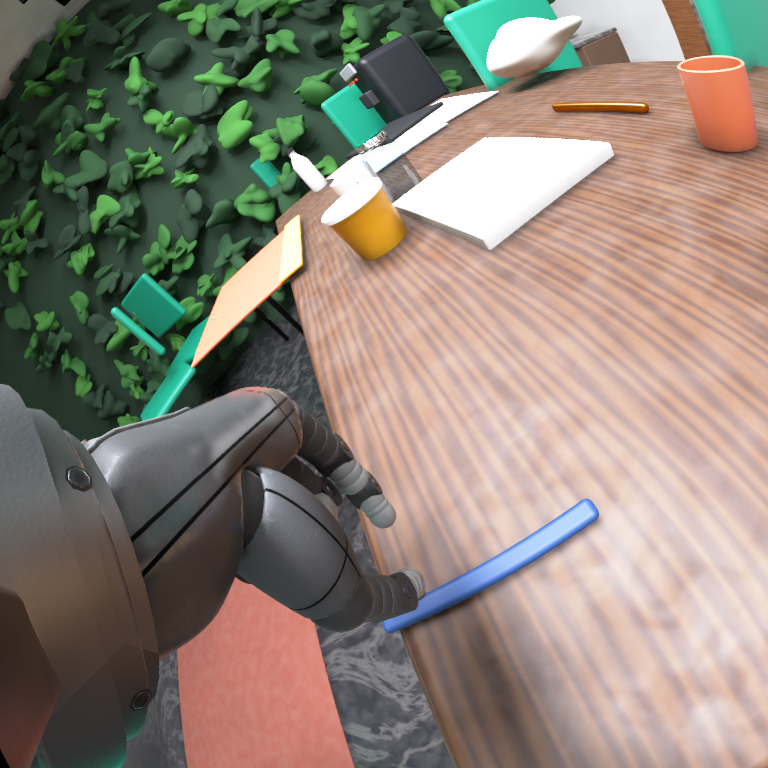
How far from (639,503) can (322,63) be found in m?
2.918

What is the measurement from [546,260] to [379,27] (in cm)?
286.3

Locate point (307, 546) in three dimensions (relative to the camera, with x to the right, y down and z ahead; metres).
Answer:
(-0.016, 0.034, 0.073)

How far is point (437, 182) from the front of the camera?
54.7cm

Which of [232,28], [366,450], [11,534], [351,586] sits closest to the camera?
[11,534]

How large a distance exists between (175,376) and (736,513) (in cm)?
232.4

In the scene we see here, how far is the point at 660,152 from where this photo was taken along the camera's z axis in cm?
30.2

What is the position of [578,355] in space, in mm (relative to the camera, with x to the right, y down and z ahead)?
(133, -19, 239)

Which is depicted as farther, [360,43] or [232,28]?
[360,43]

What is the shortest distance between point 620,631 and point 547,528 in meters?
0.068

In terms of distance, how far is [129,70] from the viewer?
141.2 cm

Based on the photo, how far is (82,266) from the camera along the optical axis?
1968mm

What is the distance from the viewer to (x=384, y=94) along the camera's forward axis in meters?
1.345

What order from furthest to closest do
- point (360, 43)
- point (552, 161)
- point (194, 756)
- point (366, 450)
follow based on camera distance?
point (360, 43)
point (194, 756)
point (552, 161)
point (366, 450)

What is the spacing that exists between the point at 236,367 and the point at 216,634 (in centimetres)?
203.6

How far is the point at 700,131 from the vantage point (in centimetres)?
24.7

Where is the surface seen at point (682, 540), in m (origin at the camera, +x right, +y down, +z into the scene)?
(0.144, 0.075, 0.135)

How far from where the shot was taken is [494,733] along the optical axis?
5.01 inches

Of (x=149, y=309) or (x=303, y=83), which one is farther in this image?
(x=149, y=309)

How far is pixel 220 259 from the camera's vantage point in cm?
235.0

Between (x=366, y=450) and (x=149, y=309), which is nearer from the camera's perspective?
(x=366, y=450)

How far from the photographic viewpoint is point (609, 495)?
17.4 centimetres

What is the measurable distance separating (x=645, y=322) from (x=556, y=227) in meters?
0.165
